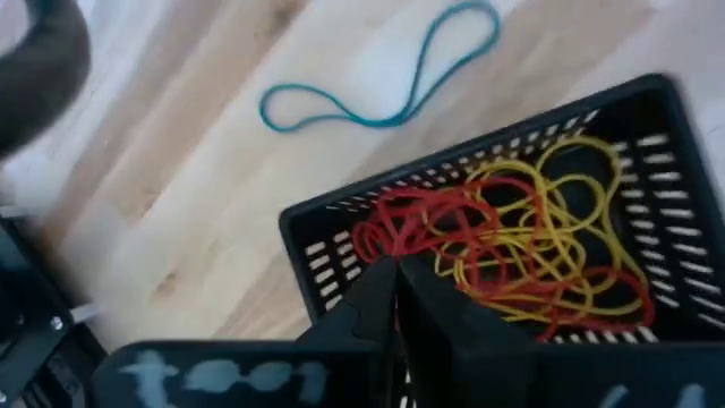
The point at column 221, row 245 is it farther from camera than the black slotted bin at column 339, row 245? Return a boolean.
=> True
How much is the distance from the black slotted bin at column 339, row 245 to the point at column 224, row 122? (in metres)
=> 0.113
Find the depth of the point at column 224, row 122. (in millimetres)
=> 232
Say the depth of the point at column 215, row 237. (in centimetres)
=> 24.5
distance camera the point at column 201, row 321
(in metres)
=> 0.258
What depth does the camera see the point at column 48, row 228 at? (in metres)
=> 0.300
